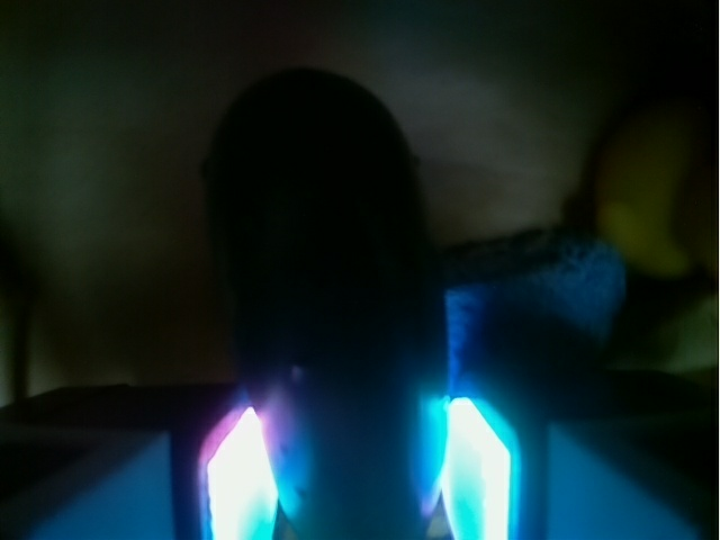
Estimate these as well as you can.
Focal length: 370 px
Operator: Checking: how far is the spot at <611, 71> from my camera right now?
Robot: Approx. 71mm
